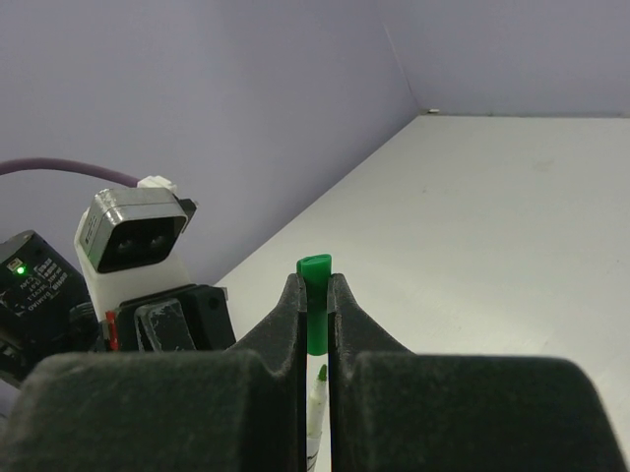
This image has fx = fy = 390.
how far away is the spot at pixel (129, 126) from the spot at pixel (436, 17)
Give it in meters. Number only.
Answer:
0.576
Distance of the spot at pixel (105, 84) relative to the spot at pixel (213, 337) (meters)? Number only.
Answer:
0.572
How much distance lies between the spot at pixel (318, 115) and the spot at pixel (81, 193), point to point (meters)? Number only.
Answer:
0.460
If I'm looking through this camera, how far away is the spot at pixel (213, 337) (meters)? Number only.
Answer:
0.217
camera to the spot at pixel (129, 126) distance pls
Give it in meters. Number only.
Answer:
0.643
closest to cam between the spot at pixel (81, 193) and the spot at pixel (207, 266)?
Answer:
spot at pixel (81, 193)
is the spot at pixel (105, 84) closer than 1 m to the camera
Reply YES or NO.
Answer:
YES
